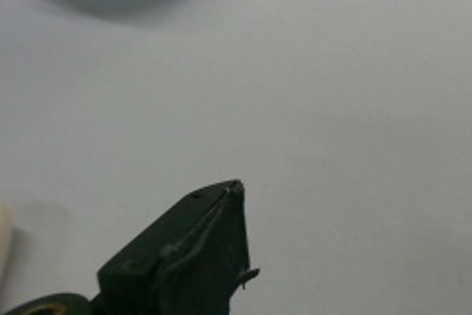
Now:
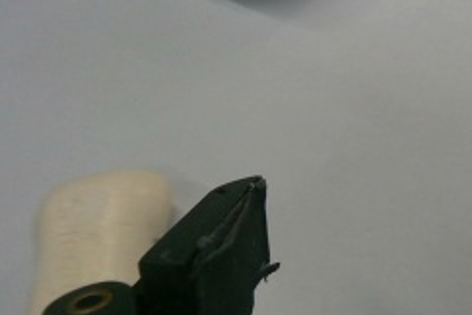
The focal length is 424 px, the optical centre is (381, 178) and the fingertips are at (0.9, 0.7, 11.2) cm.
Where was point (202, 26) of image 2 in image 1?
[58, 45]
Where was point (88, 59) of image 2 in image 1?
out of view
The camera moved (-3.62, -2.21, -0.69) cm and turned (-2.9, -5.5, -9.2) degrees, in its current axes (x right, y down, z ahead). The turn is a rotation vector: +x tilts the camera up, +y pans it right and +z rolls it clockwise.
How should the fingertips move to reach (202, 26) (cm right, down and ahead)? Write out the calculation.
Same point in image 1: (58, 45)
Lens distortion: small
Corrected for the turn = (58, 45) rotated by (2.9, 5.5, 9.2) degrees = (138, -15)
Parallax in x = 138 − 202 = -64 px
Pixels from centre = 138 − 381 = -243 px
Depth = (focal length × move right − pixels from centre × move ahead) / parallax = (424 × (-3.62) − (-243) × (-0.69)) / (-64) = (-1534.88 − 167.67) / (-64) = -1702.55 / (-64) = 26.6 cm
Right of the camera = (x − centre x) × depth / focal length = (202 − 381) × 26.6 / 424 = -11.2 cm
Down from the camera = (y − centre y) × depth / focal length = (26 − 178) × 26.6 / 424 = -9.5 cm
Offset = (right, down, depth) − fingertips = (-11.2, -9.5, 26.6) − (0.9, 0.7, 11.2) = (-12.1, -10.2, 15.4) cm
Would the fingertips close on that exact spot? no
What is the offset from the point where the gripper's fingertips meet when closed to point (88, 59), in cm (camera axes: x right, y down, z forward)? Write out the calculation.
Same point in image 1: out of view, so can't triangulate
Depth by eye ≈ 24.4 cm
Right of the camera ≈ -17.1 cm
Down from the camera ≈ -6.9 cm
Offset = (right, down, depth) − fingertips = (-17.1, -6.9, 24.4) − (0.9, 0.7, 11.2) = (-18.0, -7.6, 13.2) cm
Would the fingertips close on that exact spot? no
